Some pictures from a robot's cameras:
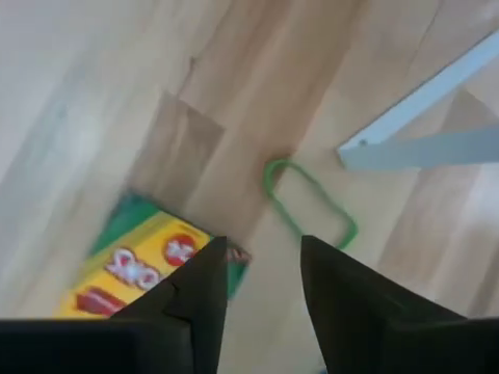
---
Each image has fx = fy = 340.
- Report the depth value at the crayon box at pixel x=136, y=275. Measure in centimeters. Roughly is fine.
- It's roughly 17 centimeters from the lens.
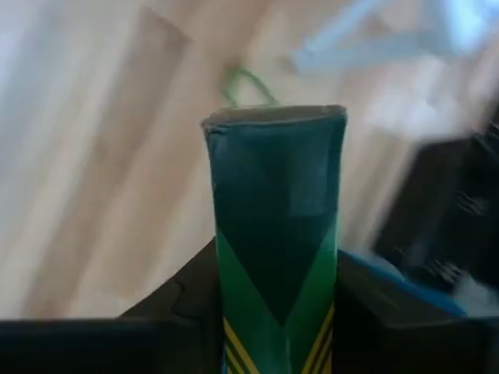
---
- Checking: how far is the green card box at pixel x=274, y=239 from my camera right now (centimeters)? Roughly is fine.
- It's roughly 7 centimeters from the lens.
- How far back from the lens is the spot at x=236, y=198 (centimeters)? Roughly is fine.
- 7 centimeters or so.
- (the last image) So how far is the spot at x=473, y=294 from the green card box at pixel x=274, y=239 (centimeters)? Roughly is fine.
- My estimate is 41 centimeters.
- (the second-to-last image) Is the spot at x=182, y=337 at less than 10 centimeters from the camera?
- yes
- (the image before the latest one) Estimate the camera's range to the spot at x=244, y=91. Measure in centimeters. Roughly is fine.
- Depth: 20 centimeters.
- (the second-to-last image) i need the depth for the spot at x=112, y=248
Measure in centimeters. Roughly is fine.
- Its depth is about 17 centimeters.
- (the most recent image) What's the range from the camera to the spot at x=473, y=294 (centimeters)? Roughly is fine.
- It's 38 centimeters away.
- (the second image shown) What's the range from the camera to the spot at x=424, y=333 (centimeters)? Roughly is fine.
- The depth is 5 centimeters.
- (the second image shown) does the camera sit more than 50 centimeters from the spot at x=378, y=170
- no
